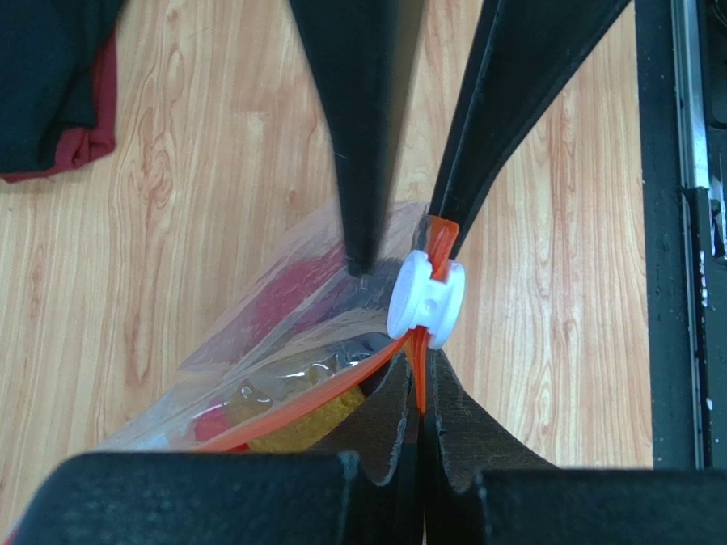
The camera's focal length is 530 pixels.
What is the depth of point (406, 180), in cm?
38.9
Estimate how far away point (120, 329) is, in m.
0.369
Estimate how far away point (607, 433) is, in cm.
35.9
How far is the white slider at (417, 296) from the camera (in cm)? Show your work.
Physical span ~ 1.6 cm
Edges: (393, 290), (459, 308)
Span in the image = sqrt((459 - 393)**2 + (308 - 290)**2) = 68 px
Depth = focal length * physical span / span in the image = 530 * 1.6 / 68 = 12.5 cm
